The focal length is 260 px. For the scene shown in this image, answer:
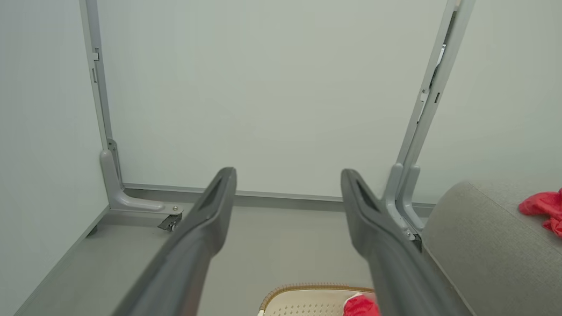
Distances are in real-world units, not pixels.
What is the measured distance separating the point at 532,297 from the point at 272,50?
774 mm

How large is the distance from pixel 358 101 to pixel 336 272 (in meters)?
0.52

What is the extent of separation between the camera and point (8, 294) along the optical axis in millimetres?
421

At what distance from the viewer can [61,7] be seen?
50.2 centimetres

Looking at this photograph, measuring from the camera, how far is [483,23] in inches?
29.63

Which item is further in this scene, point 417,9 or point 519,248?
point 417,9

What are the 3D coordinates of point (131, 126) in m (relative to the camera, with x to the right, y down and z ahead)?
(-0.454, -0.096, 0.794)

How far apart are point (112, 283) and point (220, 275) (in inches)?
10.24

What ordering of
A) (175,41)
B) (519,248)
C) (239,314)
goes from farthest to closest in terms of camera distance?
(175,41), (239,314), (519,248)

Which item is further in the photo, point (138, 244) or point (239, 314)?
point (138, 244)

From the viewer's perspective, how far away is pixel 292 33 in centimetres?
72.8

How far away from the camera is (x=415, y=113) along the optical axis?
2.811 ft

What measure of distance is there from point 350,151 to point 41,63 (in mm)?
817

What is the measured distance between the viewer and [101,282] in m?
0.62

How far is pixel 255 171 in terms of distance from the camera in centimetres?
89.4

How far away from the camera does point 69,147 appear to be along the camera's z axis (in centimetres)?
57.0

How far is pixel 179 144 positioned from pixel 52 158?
0.35 metres

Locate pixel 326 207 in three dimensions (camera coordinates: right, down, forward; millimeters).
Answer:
(179, 193, 1020)

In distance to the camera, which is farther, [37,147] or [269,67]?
[269,67]

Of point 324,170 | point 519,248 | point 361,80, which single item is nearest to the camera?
point 519,248

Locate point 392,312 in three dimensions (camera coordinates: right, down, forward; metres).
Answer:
(0.027, 0.037, 0.062)

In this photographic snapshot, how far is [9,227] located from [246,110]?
0.59 m

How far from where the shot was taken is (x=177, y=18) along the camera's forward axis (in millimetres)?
686
